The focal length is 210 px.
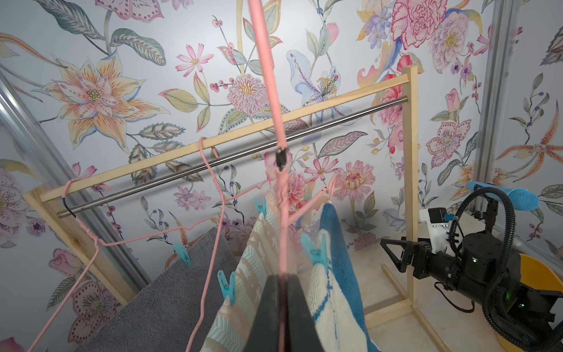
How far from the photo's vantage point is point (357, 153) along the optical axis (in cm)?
65.5

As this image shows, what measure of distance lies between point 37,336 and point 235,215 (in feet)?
1.392

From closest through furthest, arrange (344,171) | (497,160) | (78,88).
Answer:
(78,88) → (344,171) → (497,160)

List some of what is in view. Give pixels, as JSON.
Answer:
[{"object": "towels", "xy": [337, 278]}, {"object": "pink hanger", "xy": [280, 197]}]

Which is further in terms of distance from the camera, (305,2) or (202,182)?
(202,182)

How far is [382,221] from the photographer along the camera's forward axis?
0.779 metres

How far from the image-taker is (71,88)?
1.496ft

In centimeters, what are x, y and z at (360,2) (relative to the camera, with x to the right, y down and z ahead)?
(19.4, -40.0, 50.2)

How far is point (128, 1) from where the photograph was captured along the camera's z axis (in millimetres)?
422

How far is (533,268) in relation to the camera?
0.551m

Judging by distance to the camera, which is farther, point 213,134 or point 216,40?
point 213,134

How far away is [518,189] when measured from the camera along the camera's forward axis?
0.481 m

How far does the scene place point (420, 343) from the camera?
530 millimetres

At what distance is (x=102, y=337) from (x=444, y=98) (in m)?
0.977

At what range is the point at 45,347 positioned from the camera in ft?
1.311

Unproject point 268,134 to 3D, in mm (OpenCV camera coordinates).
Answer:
(-35, -108, 578)

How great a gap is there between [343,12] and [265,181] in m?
0.458

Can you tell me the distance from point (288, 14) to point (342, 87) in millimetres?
215
